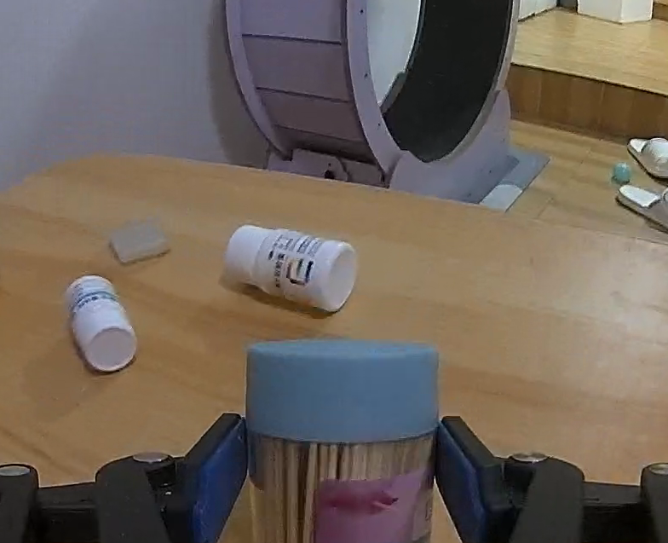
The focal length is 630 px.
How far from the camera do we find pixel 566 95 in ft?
6.245

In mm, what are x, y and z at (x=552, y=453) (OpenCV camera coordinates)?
(82, 68, 224)

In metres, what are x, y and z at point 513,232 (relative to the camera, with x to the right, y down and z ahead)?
(0.104, -0.023, 0.361)

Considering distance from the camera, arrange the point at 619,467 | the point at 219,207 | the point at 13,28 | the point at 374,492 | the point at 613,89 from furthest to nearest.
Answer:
the point at 613,89 → the point at 13,28 → the point at 219,207 → the point at 619,467 → the point at 374,492

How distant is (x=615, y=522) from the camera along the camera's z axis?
9.2cm

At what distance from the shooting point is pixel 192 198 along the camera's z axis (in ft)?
1.386

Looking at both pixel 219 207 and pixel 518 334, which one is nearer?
pixel 518 334

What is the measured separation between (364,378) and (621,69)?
85.49 inches

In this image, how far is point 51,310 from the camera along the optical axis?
1.051ft

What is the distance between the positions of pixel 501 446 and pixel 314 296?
0.111m

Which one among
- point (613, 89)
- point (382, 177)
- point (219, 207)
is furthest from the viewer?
point (613, 89)

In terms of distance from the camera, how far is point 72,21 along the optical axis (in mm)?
960

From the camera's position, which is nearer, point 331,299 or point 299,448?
point 299,448

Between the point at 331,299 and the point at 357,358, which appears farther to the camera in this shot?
the point at 331,299

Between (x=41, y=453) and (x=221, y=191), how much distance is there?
23.5 centimetres

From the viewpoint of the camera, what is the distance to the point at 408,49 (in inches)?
66.68

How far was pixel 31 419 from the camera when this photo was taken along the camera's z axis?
251mm

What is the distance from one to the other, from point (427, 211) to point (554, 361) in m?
0.145

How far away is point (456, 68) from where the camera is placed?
1.599m

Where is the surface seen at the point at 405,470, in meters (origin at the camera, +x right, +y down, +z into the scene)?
(0.015, 0.042, 0.129)

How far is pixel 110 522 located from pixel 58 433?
0.611 feet

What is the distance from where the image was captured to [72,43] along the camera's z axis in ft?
3.199

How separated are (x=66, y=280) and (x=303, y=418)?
0.262 m
